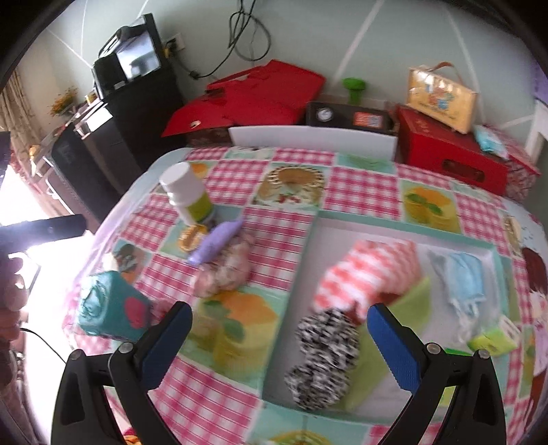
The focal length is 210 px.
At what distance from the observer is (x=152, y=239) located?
0.332m

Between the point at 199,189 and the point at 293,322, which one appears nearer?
the point at 293,322

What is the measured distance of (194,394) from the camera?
0.591 ft

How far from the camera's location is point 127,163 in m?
0.677

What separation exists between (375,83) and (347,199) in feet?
1.679

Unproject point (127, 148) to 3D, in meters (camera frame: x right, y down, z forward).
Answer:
(-0.516, -0.320, 0.536)

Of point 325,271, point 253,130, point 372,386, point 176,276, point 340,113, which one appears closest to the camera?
point 372,386

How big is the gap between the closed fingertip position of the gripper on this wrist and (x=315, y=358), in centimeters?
8.8

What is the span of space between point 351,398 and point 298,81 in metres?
0.671

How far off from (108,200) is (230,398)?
0.781 meters

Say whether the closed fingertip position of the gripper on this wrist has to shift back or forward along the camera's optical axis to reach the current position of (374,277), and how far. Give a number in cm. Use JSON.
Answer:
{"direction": "forward", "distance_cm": 3.7}

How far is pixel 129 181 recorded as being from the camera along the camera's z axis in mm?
767

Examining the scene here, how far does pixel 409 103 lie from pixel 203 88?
767 millimetres

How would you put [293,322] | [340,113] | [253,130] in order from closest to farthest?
[293,322]
[340,113]
[253,130]

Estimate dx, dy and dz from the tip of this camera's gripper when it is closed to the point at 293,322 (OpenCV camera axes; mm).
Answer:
(16, 51, 86)

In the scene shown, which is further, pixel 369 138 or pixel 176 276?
pixel 369 138

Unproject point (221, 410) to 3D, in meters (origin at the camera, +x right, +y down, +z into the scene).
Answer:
(-0.061, 0.184, 0.167)

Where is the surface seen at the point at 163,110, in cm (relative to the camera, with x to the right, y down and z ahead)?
(-42.4, -48.7, 58.3)

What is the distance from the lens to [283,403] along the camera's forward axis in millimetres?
161

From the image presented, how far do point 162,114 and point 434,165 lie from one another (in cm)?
87.4

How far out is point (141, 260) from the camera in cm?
30.9

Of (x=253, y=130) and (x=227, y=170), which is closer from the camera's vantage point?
(x=227, y=170)

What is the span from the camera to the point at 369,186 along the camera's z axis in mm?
323

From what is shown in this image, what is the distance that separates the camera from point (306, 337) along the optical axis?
180mm

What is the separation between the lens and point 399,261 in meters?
0.179

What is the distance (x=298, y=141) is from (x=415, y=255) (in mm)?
366

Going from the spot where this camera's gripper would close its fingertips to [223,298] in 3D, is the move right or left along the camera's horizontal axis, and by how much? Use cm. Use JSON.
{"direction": "left", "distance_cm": 6.8}
